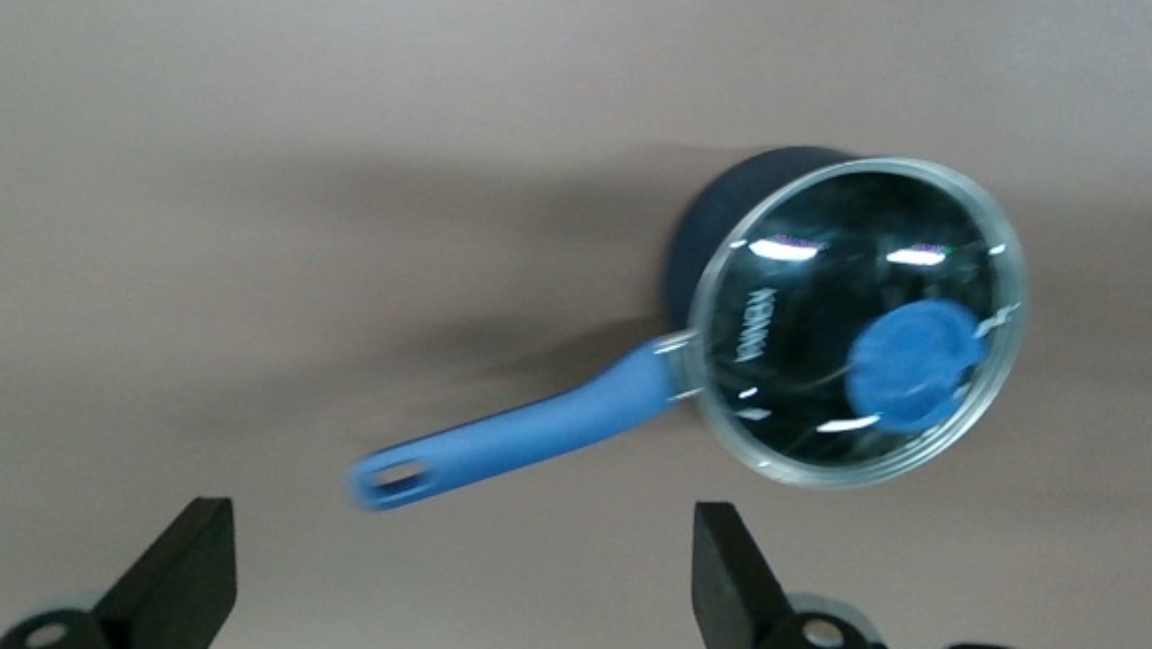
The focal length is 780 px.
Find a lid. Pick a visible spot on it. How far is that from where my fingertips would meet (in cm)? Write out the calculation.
Where the fingertips would meet: pixel (467, 516), depth ≈ 16.4 cm
Lid: pixel (859, 304), depth ≈ 36.4 cm
Forward = object depth - fingertip depth = 36.4 - 16.4 = 20.0 cm
Right of the fingertips ≈ 17.2 cm
Down from the fingertips ≈ -2.3 cm
Distance = √(forward² + right² + down²) = √(20.0² + 17.2² + (-2.3)²) = 26.5 cm
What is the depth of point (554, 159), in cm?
43.3
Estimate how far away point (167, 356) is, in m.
0.444
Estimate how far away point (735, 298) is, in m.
0.369
